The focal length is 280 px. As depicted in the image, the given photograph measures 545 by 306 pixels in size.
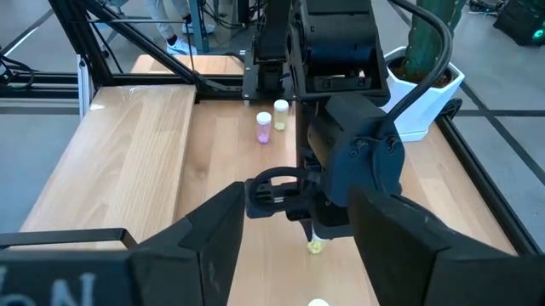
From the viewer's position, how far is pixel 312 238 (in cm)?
36.5

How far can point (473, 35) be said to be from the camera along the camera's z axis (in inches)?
117.61

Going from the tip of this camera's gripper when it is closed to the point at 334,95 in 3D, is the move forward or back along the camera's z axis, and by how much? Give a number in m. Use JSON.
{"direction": "forward", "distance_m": 0.108}

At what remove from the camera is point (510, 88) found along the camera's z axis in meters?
2.299

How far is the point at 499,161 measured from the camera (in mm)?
1711

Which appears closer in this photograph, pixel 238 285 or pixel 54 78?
pixel 238 285

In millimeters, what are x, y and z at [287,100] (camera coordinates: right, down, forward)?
(36, -112, 613)

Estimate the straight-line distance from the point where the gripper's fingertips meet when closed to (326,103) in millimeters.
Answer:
131

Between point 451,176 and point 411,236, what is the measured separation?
0.534 meters

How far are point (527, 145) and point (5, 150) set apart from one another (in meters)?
3.301

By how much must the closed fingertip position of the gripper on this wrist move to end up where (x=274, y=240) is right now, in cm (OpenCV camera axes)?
(-0.5, 11.6, 30.4)

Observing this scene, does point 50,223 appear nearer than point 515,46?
Yes

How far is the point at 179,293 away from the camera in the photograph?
4.8cm

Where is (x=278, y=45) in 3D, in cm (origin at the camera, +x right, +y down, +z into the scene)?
(1.4, -19.4, 50.5)

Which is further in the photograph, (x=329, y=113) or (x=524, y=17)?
(x=524, y=17)

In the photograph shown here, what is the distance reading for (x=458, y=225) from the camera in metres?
0.439

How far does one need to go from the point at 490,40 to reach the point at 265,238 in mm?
3687

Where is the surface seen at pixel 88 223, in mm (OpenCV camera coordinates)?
(-250, 99, 371)

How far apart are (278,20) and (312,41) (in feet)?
0.942

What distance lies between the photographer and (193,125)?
574mm

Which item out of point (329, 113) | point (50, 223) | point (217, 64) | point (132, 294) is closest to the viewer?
point (132, 294)

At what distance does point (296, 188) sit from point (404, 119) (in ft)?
1.063

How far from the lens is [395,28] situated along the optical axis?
2.976 m

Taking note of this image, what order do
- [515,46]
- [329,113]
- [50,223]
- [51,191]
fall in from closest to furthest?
[329,113], [50,223], [51,191], [515,46]

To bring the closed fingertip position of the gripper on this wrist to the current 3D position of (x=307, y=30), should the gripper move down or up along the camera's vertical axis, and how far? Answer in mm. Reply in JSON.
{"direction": "up", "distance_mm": 115}

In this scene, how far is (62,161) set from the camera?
1.442 ft

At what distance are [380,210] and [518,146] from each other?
7.786ft
